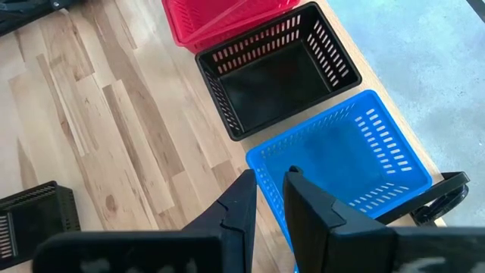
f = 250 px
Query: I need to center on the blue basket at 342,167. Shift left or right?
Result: right
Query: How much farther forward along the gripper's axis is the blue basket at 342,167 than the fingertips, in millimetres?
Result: 171
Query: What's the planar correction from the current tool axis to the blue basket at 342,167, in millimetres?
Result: right by 106, down by 83
